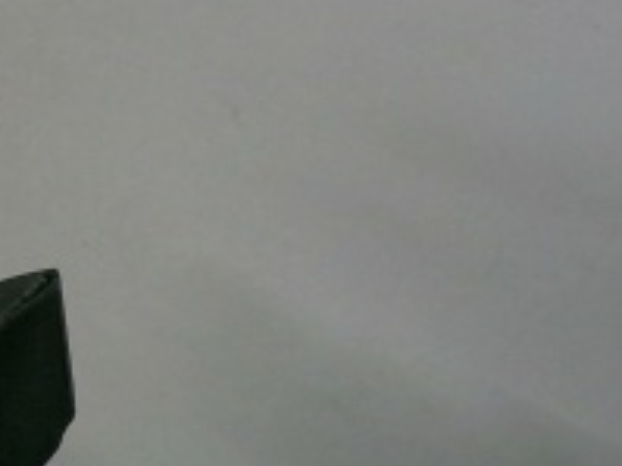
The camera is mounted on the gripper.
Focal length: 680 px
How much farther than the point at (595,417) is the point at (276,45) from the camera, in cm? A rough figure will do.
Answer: 7 cm
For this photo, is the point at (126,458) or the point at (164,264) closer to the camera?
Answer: the point at (126,458)
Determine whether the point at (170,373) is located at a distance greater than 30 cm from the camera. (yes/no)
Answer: no
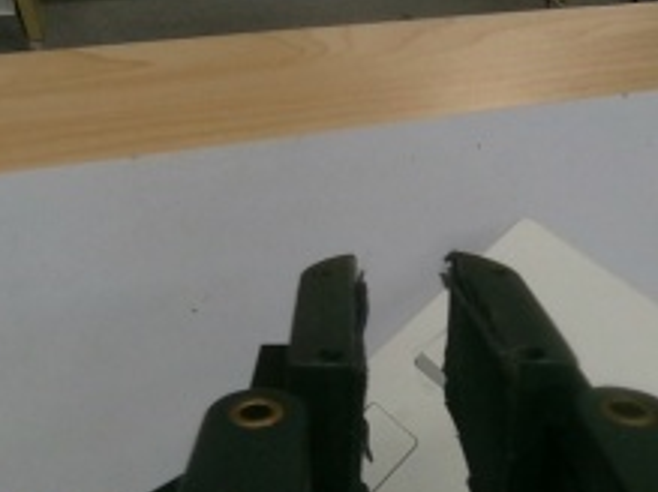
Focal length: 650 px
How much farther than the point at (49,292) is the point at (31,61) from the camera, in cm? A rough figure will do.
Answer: 10 cm
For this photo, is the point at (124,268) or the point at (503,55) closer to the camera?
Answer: the point at (124,268)
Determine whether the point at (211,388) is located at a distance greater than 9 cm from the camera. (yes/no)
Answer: yes
